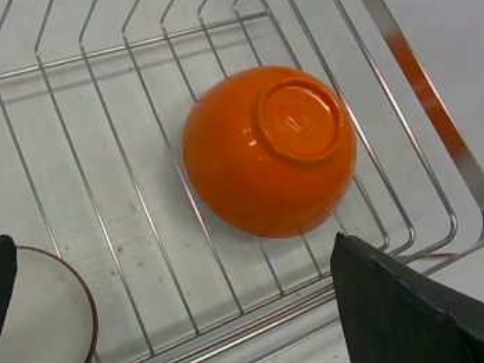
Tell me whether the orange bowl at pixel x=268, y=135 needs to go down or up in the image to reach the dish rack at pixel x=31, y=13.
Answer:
up
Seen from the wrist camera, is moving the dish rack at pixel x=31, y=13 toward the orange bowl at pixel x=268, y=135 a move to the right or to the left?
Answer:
right
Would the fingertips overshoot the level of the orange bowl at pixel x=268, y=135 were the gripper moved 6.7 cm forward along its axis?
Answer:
no
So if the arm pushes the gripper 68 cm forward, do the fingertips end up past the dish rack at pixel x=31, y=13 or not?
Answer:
yes
